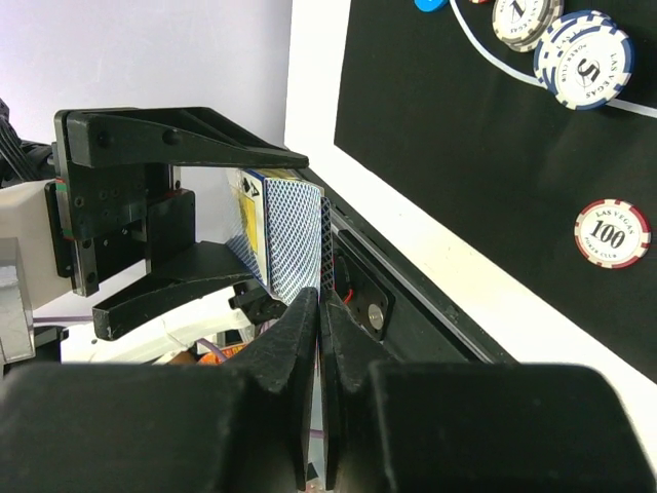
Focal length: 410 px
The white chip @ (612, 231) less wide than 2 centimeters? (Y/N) N.
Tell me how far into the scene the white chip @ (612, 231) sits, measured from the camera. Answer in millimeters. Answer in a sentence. In this image, the depth of the white chip @ (612, 231) is roughly 227 millimeters.
